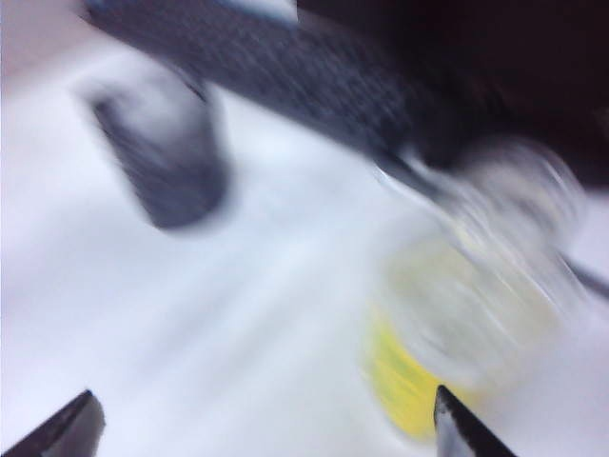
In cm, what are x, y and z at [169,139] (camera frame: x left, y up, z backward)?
(8.9, 5.6, -27.5)

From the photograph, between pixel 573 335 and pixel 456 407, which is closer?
pixel 456 407

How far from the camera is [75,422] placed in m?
0.087

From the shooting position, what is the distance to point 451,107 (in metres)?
0.364

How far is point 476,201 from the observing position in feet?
1.096

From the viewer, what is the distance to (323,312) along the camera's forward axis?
28.4 centimetres

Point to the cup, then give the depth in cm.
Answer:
(172, 162), 28.2 cm

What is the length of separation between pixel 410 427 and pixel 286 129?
0.915ft

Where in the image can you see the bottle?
(466,315)

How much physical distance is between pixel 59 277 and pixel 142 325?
0.266ft

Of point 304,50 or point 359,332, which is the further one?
point 304,50

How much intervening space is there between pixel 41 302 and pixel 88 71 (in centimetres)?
31.1

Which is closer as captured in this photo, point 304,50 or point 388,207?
point 388,207

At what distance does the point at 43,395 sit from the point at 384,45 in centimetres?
33.1

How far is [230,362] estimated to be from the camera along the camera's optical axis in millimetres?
265

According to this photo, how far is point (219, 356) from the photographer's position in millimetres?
268

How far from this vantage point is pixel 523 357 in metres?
0.256

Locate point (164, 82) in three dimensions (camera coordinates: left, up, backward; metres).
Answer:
(0.101, 0.101, -0.303)

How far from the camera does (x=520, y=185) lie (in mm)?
331
